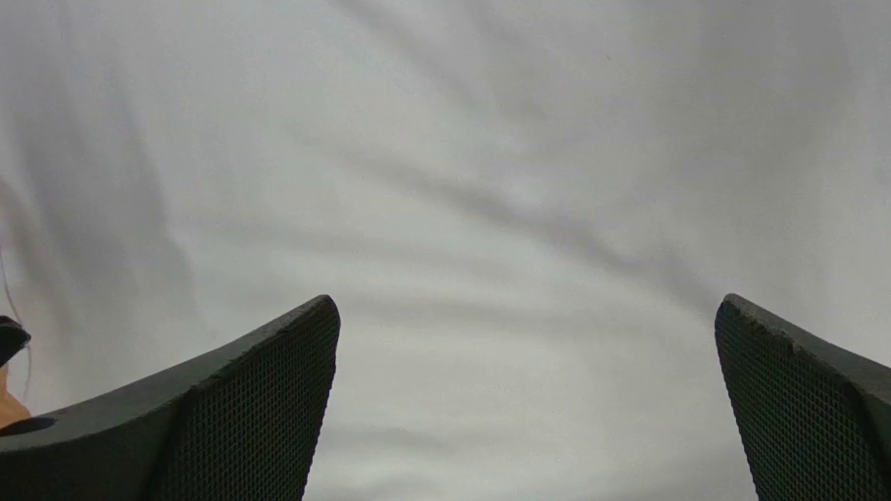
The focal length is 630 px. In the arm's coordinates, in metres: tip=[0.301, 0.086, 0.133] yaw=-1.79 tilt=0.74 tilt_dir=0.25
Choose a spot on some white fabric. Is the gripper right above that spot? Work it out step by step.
White fabric: pixel (525, 110)
Going straight down, the gripper lands at: (645, 205)
Error right in the image ≈ -0.051 m
Error up in the image ≈ 0.038 m
Image right, in the arm's axes = (cos(yaw), sin(yaw)) = (cos(-1.79), sin(-1.79)) = (-0.217, -0.976)
Image up, in the arm's axes = (-sin(yaw), cos(yaw)) = (0.976, -0.217)
Move = error right * image right + error up * image up = -0.051 * (-0.217, -0.976) + 0.038 * (0.976, -0.217) = (0.048, 0.042) m
New position = tip + move = (0.301, 0.086) + (0.048, 0.042) = (0.349, 0.128) m
Distance to move = sqrt(0.048^2 + 0.042^2) = 0.064 m
Lined up (within 0.02 m)? 0.064 >= 0.02, so no
